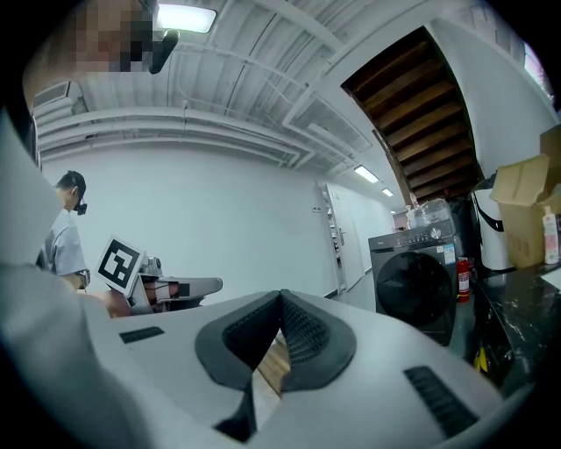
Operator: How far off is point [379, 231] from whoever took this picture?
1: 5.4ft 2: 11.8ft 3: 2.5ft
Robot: 2
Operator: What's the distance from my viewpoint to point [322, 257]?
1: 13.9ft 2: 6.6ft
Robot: 2
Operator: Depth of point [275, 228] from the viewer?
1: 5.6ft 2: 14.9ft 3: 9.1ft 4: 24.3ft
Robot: 1
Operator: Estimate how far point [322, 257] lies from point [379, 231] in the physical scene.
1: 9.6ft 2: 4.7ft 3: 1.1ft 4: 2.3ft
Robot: 1
